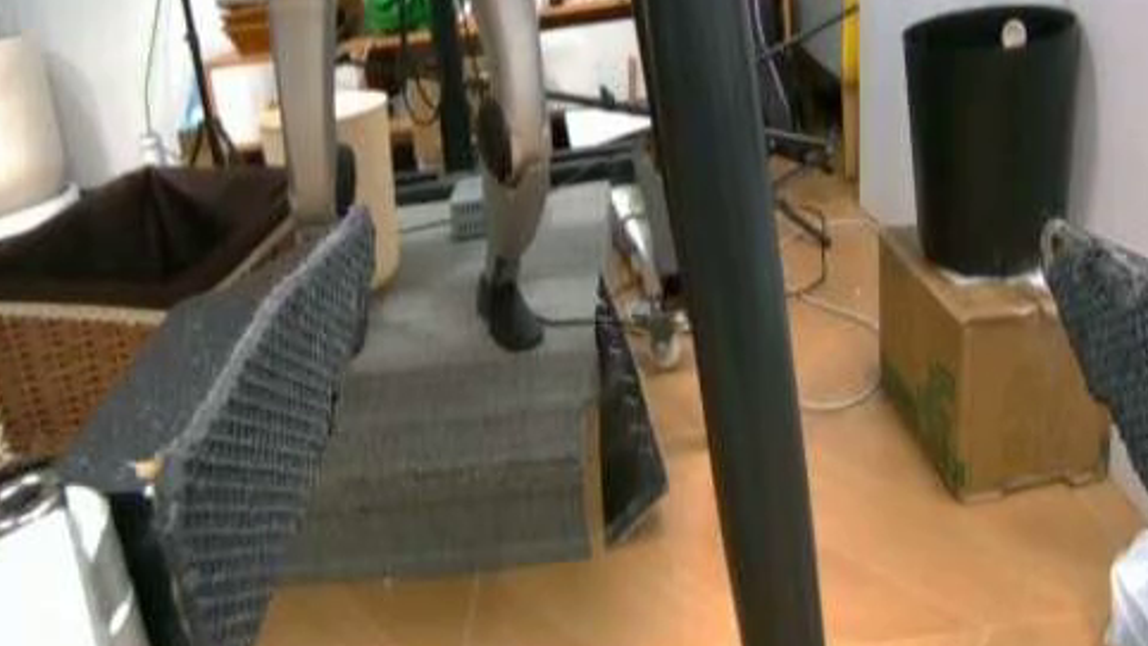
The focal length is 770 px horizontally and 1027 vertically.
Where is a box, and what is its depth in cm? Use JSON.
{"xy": [977, 363], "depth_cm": 94.6}
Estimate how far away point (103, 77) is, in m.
2.542
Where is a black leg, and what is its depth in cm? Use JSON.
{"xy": [696, 41], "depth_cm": 34.0}
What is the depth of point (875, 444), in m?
1.109
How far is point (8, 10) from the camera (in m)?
2.498
